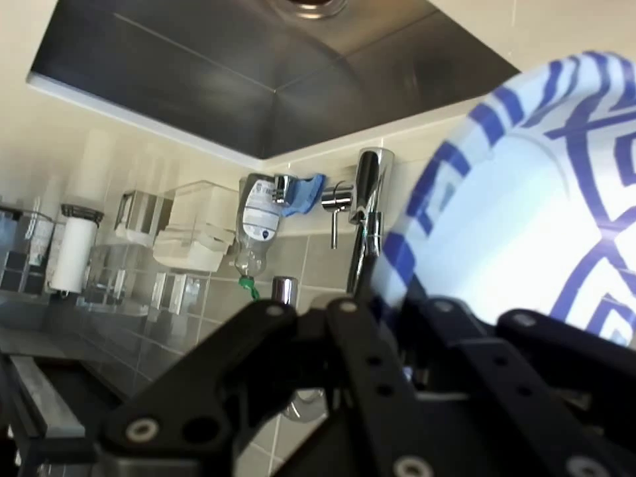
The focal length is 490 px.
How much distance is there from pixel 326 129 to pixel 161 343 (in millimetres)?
888

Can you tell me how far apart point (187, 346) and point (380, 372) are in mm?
1233

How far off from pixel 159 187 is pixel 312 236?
0.55 meters

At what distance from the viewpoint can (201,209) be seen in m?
1.06

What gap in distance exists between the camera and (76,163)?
1.13m

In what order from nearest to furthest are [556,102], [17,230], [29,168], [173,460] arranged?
[173,460]
[556,102]
[29,168]
[17,230]

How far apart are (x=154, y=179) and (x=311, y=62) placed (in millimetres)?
529

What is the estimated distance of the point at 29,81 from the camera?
69.0 centimetres

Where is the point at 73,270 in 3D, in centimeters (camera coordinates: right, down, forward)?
(-98.3, 12.9, 190.1)

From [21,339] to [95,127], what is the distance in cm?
175.0

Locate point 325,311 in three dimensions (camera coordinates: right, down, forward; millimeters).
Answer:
(2, 18, 123)

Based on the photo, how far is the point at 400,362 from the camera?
0.10 m

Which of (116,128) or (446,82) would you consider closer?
(446,82)

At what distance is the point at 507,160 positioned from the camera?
183 millimetres

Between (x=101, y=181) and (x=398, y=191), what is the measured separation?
908 mm

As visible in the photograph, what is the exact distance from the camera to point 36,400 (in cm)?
127.6

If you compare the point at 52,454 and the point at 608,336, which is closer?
the point at 608,336

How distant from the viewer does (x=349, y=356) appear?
0.10m

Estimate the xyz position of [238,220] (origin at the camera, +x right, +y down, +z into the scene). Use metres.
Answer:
(-0.158, -0.036, 0.951)

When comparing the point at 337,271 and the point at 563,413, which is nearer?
the point at 563,413

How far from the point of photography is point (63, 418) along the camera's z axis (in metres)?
1.17

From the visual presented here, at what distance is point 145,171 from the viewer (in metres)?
1.11

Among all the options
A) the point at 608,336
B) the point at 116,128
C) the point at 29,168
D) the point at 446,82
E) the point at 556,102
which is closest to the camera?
the point at 556,102
